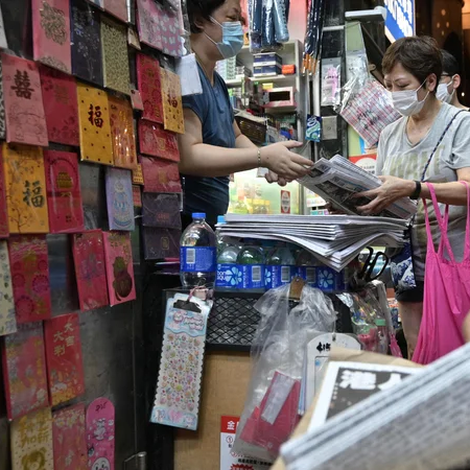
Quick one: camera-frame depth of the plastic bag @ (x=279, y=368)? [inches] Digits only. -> 83.1
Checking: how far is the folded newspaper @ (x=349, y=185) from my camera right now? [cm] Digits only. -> 239.7
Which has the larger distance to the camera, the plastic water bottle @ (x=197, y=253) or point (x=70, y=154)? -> plastic water bottle @ (x=197, y=253)
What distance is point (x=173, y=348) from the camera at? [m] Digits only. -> 2.212
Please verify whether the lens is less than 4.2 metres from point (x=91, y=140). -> yep
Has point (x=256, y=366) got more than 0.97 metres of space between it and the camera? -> yep
